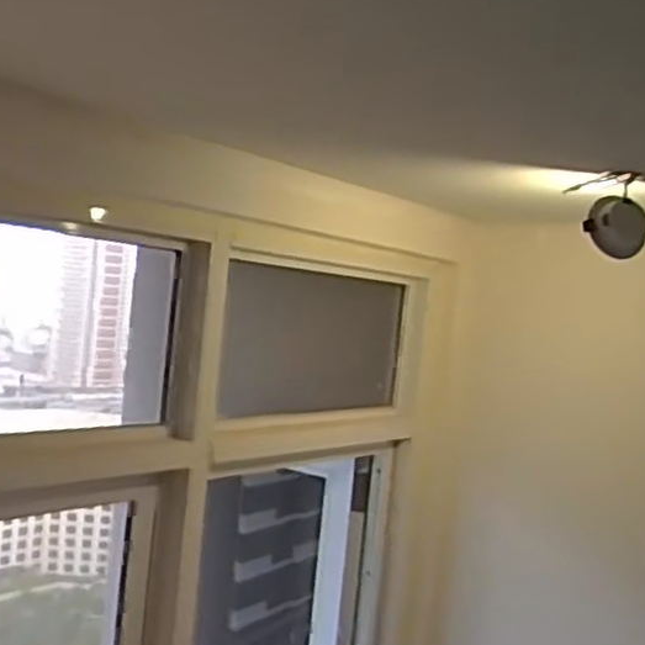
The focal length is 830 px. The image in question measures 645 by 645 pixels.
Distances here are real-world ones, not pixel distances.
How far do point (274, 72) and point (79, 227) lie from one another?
0.64 metres

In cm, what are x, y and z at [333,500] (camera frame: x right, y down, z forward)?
(2.9, 45.0, 210.7)

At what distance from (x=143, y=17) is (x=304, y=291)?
0.86 m

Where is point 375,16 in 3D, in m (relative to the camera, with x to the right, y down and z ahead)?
(0.125, -0.715, 1.949)

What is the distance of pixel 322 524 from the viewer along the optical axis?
6.912 feet

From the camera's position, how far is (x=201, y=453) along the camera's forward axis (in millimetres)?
1479

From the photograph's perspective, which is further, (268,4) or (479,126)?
(268,4)

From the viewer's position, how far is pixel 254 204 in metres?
2.13

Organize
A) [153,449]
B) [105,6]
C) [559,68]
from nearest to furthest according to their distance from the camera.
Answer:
[153,449]
[559,68]
[105,6]

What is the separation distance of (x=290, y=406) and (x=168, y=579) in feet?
2.96

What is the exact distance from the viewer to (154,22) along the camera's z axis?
227.6 centimetres

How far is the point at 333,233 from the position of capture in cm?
211.3

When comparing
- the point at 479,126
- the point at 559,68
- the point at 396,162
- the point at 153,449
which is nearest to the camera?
the point at 153,449

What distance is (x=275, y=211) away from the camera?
84.29 inches

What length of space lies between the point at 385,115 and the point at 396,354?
59.3 centimetres

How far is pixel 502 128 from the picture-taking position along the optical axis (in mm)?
1756

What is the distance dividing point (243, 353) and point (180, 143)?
604 millimetres

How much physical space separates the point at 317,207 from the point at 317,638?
3.558ft

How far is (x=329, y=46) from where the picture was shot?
2045 mm

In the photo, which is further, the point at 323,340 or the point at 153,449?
the point at 323,340

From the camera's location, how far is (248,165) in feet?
6.99

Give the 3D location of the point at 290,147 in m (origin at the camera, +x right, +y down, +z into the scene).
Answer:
(-0.086, -0.477, 2.279)

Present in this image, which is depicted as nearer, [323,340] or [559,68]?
[559,68]
